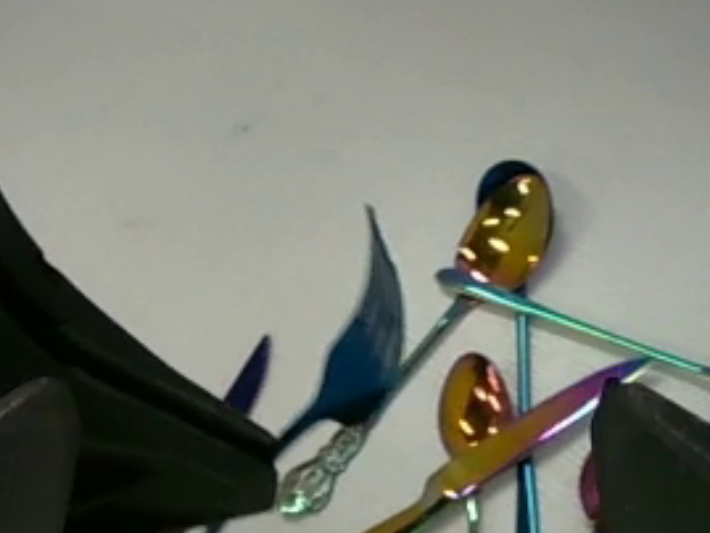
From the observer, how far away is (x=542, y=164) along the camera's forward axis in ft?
1.802

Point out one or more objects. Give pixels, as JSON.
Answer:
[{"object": "held fork", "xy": [368, 325]}]

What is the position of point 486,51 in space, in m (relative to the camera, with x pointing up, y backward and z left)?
(0.123, -0.598, -0.076)

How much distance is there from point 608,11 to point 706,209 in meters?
0.141

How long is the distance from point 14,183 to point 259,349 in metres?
0.228

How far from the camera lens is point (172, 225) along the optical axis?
0.607 metres

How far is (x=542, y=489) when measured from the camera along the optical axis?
46.7 cm

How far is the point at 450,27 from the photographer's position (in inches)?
24.21

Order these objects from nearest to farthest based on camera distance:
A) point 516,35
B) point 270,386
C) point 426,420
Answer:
point 426,420 → point 270,386 → point 516,35

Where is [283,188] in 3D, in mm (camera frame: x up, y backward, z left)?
(44, -594, 41)

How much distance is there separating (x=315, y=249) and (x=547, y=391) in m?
0.152

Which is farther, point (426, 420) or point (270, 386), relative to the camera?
point (270, 386)

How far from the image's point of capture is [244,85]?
643mm

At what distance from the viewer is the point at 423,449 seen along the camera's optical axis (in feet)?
1.620

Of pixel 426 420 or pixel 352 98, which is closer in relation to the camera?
pixel 426 420

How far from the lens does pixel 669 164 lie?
0.527 m

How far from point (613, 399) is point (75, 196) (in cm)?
54.7

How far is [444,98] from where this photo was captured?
1.939 feet
